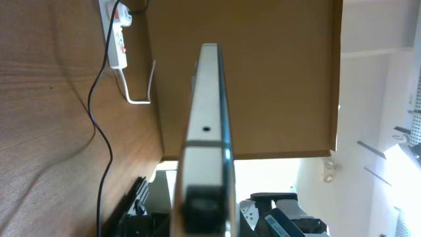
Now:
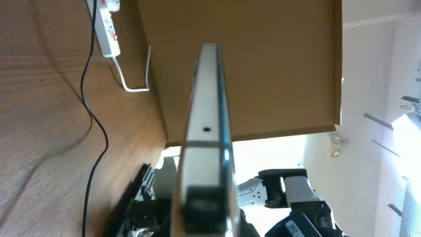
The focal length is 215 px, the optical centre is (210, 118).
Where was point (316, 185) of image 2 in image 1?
[308, 211]
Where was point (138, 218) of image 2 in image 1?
[130, 234]
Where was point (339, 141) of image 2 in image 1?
[332, 167]
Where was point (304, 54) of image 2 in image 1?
[304, 80]
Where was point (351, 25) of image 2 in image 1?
[349, 55]
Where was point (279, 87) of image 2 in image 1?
[277, 109]
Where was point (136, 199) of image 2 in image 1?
[129, 213]
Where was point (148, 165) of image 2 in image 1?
[143, 178]
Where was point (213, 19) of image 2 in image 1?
[218, 40]
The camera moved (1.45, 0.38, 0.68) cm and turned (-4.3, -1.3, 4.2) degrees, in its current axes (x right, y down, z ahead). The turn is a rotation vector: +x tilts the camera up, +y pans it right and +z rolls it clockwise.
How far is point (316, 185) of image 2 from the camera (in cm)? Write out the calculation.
In image 1: (308, 211)
Lens distortion: small
With the camera's turn undone = (308, 211) rotated by (4.3, 1.3, -4.2) degrees = (317, 186)
Disparity in x = 317 - 316 = 1 px, too small to triangulate
Estimated depth ≈ 315.2 cm
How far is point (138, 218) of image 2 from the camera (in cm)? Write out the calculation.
In image 1: (130, 234)
Lens distortion: small
With the camera's turn undone = (130, 234) rotated by (4.3, 1.3, -4.2) degrees = (146, 218)
Disparity in x = 146 - 138 = 8 px, too small to triangulate
Estimated depth ≈ 49.5 cm
